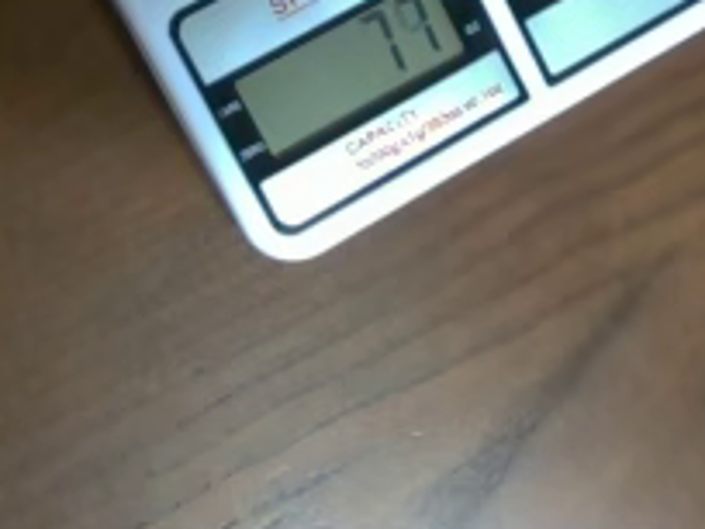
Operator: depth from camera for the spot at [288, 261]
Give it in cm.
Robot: 26.6 centimetres.
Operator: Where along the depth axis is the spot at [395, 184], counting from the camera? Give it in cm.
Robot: 25.4 centimetres.
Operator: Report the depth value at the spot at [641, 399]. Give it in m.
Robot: 0.284 metres.
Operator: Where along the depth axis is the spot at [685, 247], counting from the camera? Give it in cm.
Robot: 28.6 centimetres.
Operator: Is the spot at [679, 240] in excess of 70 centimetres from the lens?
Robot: No.
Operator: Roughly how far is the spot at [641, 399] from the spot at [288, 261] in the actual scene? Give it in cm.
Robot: 9.5 centimetres.
